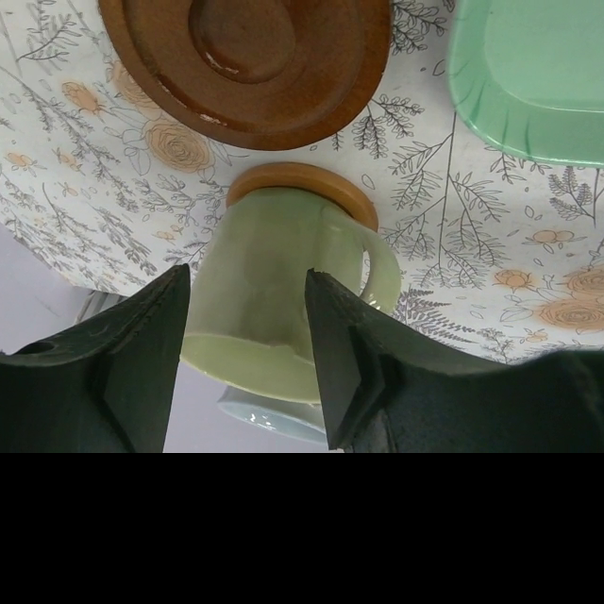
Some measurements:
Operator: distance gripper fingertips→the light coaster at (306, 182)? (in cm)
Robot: 7.7
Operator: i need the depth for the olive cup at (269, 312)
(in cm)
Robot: 17.2
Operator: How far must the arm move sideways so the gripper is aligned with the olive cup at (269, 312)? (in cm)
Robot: right: 0.8
